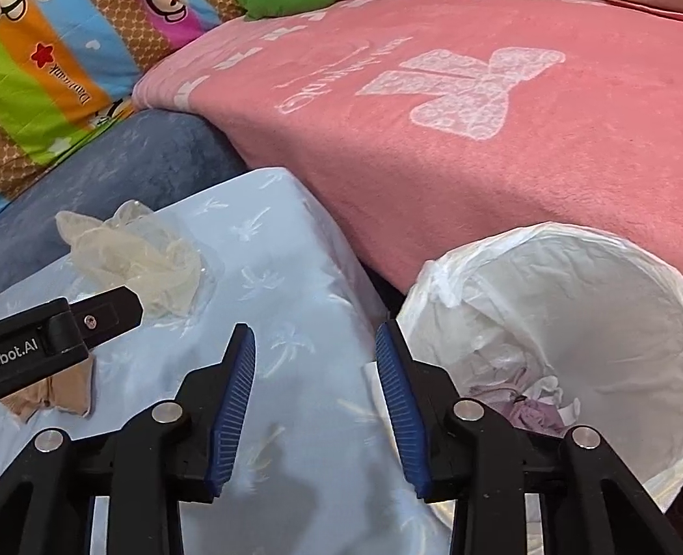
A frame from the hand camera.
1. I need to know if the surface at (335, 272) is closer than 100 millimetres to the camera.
Nope
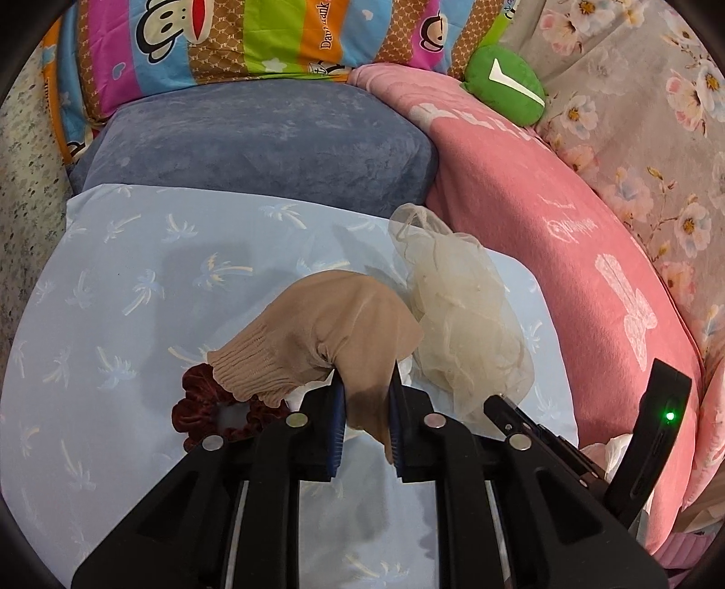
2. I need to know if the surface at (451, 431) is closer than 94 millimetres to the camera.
Yep
